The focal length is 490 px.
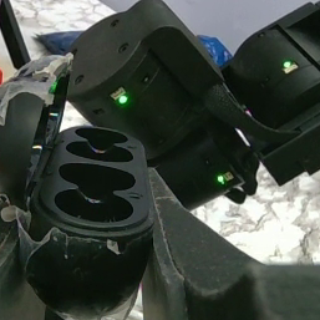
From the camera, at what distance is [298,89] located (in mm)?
254

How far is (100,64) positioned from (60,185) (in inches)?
5.50

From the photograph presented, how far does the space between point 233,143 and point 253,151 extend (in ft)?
0.068

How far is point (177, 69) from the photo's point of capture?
238 millimetres

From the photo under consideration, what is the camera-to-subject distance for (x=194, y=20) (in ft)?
2.959

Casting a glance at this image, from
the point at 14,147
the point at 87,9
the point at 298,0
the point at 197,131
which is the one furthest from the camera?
the point at 87,9

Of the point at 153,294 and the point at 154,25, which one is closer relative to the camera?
the point at 153,294

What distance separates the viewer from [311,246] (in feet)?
1.915

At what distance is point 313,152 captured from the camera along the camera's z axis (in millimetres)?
262

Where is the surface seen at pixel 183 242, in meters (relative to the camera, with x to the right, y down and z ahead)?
(0.004, 0.014, 0.089)

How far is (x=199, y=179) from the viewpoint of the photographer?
278mm

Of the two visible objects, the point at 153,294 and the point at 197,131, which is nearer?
the point at 153,294

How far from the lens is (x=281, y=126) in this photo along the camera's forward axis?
262 mm

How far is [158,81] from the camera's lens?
237mm

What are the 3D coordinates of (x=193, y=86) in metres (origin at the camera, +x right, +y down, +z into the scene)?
(0.017, -0.037, 0.246)

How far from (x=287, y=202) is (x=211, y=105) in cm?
40.9

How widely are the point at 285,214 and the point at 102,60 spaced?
434 millimetres
